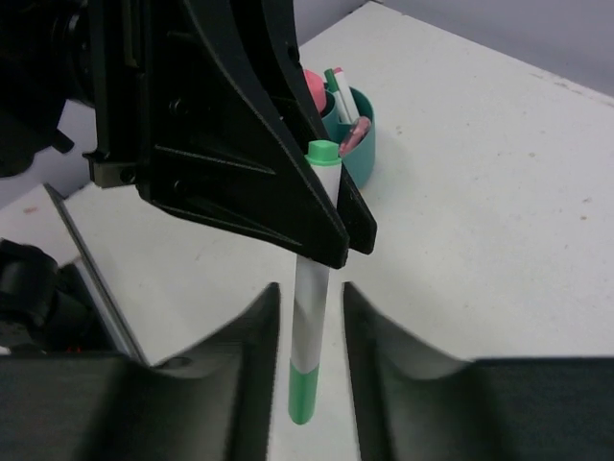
Looking at this photo, what's the depth of the spot at pixel (193, 196)?
A: 0.081 m
B: 0.141 m
-> B: 0.141 m
From where this photo was taken, how far away is the white pen near (309, 288)?
A: 0.031 m
B: 0.015 m
C: 0.065 m
D: 0.137 m
-> D: 0.137 m
Of the spot at pixel (219, 447) and the spot at pixel (574, 225), is the latter farther from the camera?
A: No
B: Yes
-> B: Yes
How do the spot at pixel (84, 395) and the spot at pixel (390, 141) compare, which is closer to the camera?
A: the spot at pixel (390, 141)
B: the spot at pixel (84, 395)
-> B: the spot at pixel (84, 395)
What's the camera's distance to the spot at pixel (29, 255)?
A: 0.379 m
B: 0.102 m
C: 0.197 m
-> A: 0.379 m
distance camera the spot at pixel (347, 187)
A: 0.213 m
B: 0.132 m
-> B: 0.132 m
